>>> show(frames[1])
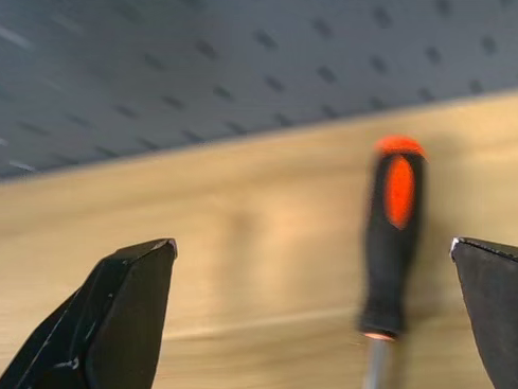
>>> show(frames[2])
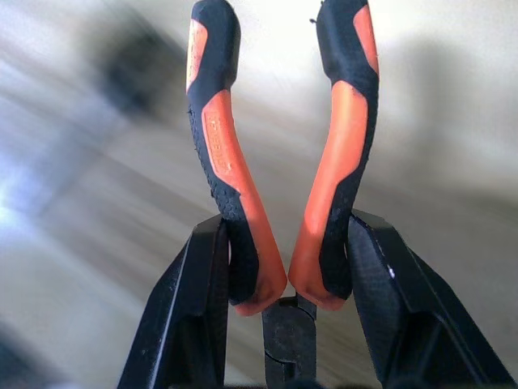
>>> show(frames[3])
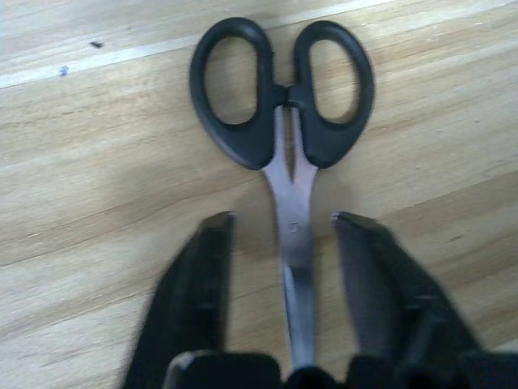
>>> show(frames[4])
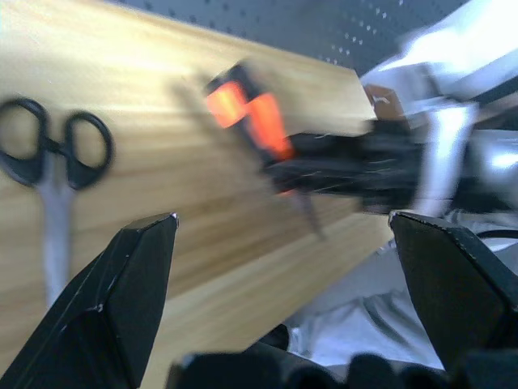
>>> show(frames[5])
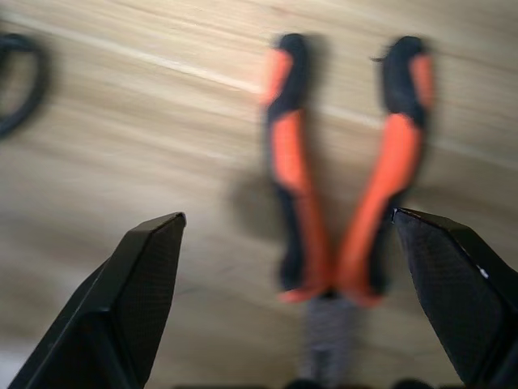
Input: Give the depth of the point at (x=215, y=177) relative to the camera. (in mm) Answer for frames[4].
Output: 286 millimeters
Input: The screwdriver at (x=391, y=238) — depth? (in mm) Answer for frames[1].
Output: 177 millimeters
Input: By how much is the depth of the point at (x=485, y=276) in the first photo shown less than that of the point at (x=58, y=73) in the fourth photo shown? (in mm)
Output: 138 millimeters
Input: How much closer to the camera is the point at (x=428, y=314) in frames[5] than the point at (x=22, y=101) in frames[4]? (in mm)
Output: 112 millimeters
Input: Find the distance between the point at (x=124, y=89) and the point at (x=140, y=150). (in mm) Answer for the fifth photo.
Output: 25 millimeters
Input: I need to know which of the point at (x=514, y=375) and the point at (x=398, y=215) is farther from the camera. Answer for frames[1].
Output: The point at (x=398, y=215)
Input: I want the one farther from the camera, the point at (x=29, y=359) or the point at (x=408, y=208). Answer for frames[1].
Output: The point at (x=408, y=208)
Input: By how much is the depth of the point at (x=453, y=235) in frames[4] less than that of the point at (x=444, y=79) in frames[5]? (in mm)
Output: 37 millimeters
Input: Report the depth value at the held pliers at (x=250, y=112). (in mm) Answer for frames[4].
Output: 246 millimeters
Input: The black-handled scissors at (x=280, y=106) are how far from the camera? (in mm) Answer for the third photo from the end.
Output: 117 millimeters
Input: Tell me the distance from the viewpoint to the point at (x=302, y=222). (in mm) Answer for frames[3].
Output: 118 millimeters
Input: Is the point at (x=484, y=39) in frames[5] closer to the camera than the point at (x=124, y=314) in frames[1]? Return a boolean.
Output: False
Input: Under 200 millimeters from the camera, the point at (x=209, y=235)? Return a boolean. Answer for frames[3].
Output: True
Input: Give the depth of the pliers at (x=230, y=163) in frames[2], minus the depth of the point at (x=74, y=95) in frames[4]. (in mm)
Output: -147 millimeters
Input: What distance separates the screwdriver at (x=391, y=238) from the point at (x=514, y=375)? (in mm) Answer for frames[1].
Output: 103 millimeters
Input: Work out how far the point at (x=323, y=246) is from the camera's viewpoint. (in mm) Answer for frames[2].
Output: 83 millimeters
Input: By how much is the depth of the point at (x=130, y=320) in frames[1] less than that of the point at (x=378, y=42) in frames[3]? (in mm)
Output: 55 millimeters
